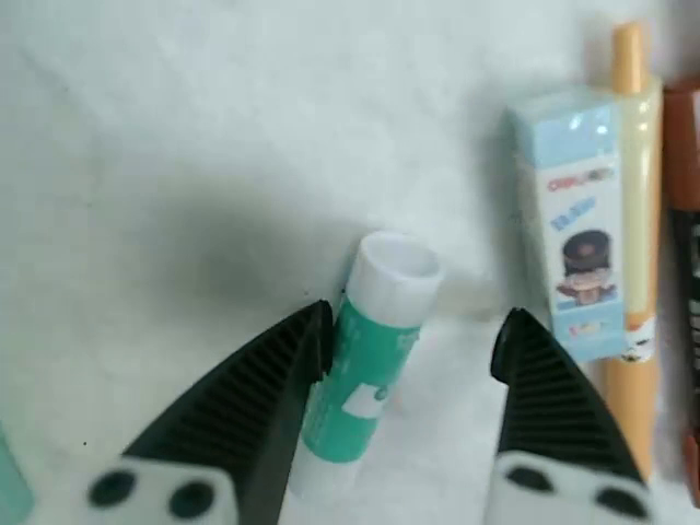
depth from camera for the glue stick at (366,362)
The estimated depth of the glue stick at (366,362) from the camera is 12.8 cm.
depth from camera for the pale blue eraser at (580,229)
The estimated depth of the pale blue eraser at (580,229) from the camera is 11.4 cm.
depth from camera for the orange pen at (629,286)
The estimated depth of the orange pen at (629,286) from the camera is 12.2 cm.
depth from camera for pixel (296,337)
The estimated depth of pixel (296,337) from the camera is 11.8 cm.
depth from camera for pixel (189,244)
The estimated depth of pixel (189,244) from the camera is 12.7 cm.
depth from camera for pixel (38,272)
The estimated depth of pixel (38,272) from the camera is 13.1 cm.
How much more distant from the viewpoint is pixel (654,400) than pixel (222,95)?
Along the depth axis, pixel (654,400) lies beyond pixel (222,95) by 3.2 cm.
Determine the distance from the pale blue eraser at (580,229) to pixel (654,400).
A straight line from the pale blue eraser at (580,229) to pixel (654,400) would be 6.5 cm long.
